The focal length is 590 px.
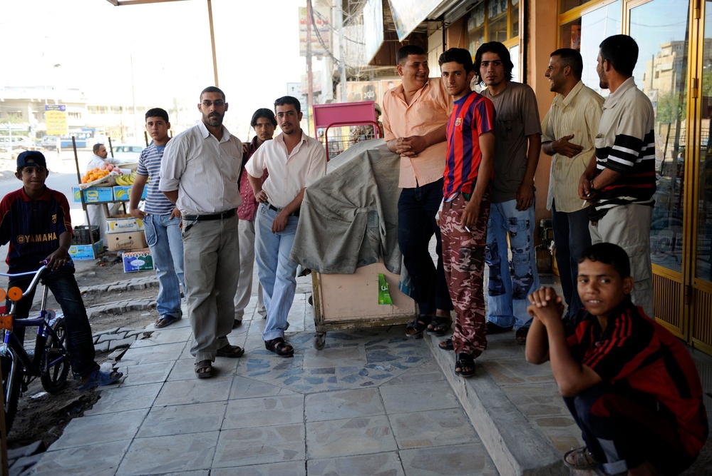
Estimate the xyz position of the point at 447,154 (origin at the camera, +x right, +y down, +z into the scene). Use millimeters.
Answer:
(569, -520, 3690)

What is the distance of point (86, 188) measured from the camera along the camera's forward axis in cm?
1033

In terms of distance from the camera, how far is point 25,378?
13.7 ft

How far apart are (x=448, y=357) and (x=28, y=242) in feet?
9.95

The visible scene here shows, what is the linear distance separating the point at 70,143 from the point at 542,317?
119 ft

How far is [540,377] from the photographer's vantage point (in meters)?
3.65

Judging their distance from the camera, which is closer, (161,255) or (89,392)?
(89,392)

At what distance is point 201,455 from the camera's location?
3.27 m

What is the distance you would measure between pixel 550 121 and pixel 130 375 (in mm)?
3658

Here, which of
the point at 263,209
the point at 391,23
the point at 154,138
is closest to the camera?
the point at 263,209

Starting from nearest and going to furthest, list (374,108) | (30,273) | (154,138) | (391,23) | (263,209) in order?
(30,273) → (263,209) → (154,138) → (374,108) → (391,23)

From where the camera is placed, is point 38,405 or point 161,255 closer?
point 38,405

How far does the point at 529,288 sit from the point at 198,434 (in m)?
2.38

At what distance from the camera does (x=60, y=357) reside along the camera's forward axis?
14.5ft

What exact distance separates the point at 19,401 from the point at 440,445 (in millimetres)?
3233

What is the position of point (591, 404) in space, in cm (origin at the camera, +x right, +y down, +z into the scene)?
(85, 60, 214)

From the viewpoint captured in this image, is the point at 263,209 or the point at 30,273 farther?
the point at 263,209

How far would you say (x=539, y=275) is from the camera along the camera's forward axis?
613 centimetres

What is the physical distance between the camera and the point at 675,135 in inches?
161

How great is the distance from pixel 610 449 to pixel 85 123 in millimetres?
47477

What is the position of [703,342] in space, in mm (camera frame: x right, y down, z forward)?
(2234, 670, 3806)

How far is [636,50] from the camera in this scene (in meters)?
3.13

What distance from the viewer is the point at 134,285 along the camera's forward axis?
8115mm
